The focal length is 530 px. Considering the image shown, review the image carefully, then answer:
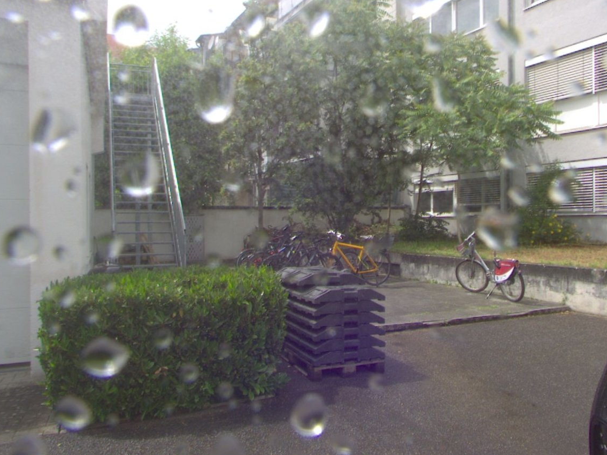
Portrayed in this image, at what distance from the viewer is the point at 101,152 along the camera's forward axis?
37.2 feet

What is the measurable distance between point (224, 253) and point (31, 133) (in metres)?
12.3

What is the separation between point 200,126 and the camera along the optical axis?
17089 millimetres

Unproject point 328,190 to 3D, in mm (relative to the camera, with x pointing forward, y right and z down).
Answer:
(14948, 721, -1022)

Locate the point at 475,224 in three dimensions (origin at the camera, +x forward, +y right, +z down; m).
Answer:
(17.41, 5.72, -0.11)

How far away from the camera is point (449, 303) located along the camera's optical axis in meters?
8.81

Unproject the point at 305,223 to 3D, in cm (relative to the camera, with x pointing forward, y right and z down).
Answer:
(1881, 9, -13)

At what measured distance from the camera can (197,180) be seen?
1683 cm

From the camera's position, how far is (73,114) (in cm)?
571

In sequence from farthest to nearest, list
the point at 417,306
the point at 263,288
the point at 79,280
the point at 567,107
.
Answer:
the point at 567,107 → the point at 417,306 → the point at 79,280 → the point at 263,288

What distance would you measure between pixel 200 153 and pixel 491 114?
939 cm

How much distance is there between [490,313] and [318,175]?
23.9ft

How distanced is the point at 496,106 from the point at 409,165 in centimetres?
259

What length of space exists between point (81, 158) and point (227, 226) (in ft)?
39.9

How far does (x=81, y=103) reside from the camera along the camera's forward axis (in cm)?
573

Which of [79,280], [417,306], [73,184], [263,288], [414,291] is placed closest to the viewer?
[263,288]

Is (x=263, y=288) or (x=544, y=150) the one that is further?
(x=544, y=150)

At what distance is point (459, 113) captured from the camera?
1232cm

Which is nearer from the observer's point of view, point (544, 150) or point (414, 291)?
point (414, 291)

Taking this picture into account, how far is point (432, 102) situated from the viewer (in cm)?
1292

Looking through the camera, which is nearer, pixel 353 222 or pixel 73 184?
pixel 73 184

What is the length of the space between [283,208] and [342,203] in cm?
362

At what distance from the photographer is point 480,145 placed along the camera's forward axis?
12.1 metres
